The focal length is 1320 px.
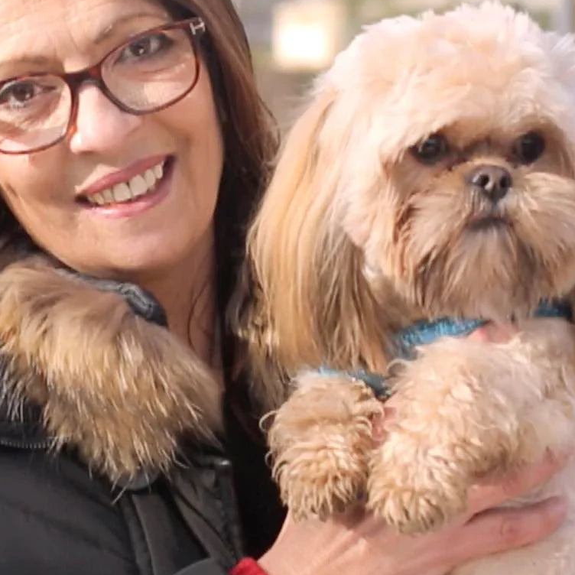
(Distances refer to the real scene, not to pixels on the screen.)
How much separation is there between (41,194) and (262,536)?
685 mm

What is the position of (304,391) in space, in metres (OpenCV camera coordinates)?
(0.03, 0.17, 2.13)

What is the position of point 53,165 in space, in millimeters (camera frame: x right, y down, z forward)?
(-389, -203, 2193)

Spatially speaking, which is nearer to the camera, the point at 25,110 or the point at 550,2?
the point at 25,110

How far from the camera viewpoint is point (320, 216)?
2.11 m

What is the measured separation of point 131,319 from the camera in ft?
7.04

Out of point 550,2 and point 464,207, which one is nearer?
point 464,207

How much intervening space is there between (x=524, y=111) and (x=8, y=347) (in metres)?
0.87

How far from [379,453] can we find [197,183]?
1.97 feet

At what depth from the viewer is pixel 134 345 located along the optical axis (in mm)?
2095

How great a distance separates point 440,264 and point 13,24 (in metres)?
0.79

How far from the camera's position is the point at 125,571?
6.54 feet

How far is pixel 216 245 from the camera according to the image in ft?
8.32

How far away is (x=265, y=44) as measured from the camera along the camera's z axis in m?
33.7

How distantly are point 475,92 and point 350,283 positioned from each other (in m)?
0.38

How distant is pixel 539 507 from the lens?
2061 mm

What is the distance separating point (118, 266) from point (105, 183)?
15 centimetres

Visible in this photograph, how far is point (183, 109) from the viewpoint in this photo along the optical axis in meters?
2.25

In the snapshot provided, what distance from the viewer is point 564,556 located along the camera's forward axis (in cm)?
207

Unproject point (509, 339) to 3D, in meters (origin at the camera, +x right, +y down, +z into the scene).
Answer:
(0.34, 0.08, 2.05)

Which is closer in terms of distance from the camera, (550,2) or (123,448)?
(123,448)
